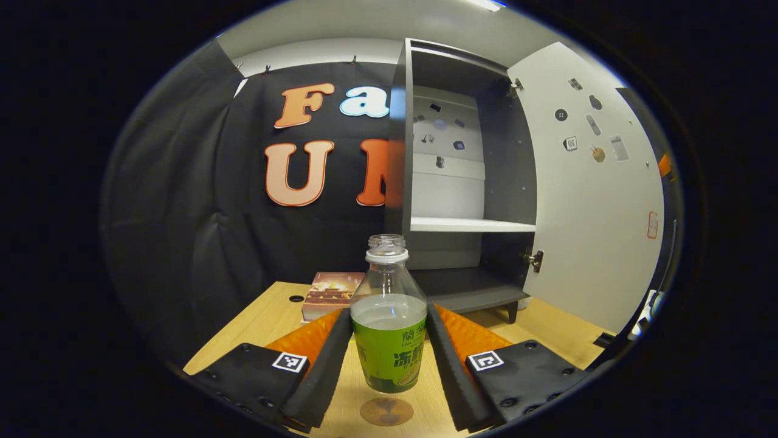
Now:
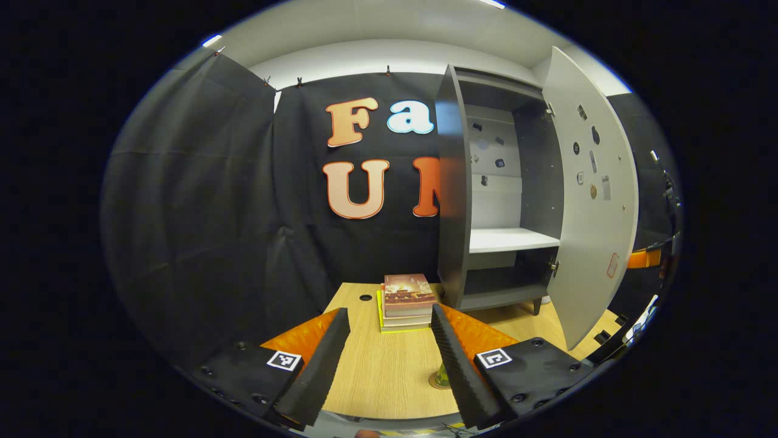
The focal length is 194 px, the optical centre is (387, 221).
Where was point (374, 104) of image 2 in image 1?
[331, 89]
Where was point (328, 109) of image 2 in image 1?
[284, 93]
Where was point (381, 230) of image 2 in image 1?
[320, 221]
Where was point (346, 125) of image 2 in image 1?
[298, 108]
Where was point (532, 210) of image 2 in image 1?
[497, 198]
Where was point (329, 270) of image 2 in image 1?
[266, 268]
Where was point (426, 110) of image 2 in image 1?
[383, 95]
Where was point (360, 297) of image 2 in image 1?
[290, 297]
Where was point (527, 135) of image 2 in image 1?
[491, 117]
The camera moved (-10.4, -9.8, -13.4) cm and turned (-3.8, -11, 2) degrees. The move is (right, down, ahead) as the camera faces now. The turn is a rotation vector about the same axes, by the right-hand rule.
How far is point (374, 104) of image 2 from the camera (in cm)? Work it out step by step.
In image 1: (331, 89)
Lens distortion: too large to triangulate
Depth by eye: about 88.6 cm
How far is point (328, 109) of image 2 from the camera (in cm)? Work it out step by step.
In image 1: (284, 93)
Lens distortion: too large to triangulate
Depth by eye: about 89.6 cm
